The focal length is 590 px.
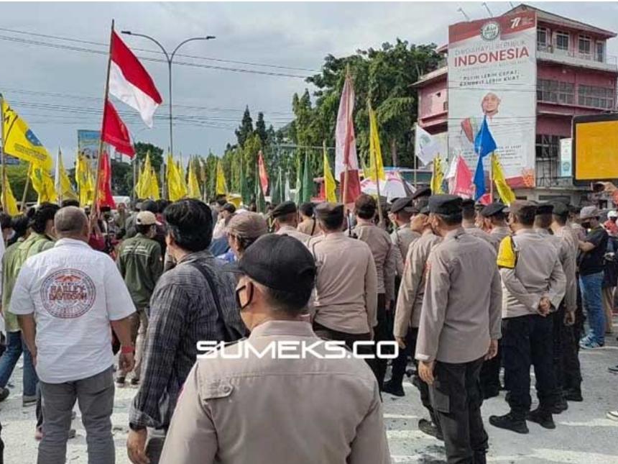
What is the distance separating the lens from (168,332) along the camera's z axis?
8.77 feet

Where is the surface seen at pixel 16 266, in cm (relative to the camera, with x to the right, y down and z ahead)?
(-249, 29, 498)

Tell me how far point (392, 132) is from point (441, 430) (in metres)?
36.6

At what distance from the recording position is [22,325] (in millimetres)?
3694

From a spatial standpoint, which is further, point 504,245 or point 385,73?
point 385,73

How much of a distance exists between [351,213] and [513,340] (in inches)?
206

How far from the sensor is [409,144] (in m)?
41.6

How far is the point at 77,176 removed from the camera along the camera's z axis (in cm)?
1764

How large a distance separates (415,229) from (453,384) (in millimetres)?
2436

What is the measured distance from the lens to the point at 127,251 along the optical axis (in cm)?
598

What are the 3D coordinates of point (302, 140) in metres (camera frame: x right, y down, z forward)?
(-0.48, -6.36, 40.90)

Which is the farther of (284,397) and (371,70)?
(371,70)

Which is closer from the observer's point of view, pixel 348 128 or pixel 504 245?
pixel 504 245

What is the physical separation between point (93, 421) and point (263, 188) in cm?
1604

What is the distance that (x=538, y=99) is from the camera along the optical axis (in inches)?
1460

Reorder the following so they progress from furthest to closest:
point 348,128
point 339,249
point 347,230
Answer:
1. point 348,128
2. point 347,230
3. point 339,249

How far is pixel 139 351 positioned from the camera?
5879 millimetres

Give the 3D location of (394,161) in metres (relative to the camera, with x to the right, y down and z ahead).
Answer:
(5.63, -4.66, 38.88)

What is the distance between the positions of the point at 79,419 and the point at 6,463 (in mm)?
971

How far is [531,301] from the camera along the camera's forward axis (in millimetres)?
5113

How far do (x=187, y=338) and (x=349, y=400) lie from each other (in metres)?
1.28

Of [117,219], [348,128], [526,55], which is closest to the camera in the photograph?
[348,128]

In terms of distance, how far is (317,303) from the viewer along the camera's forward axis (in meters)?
4.79
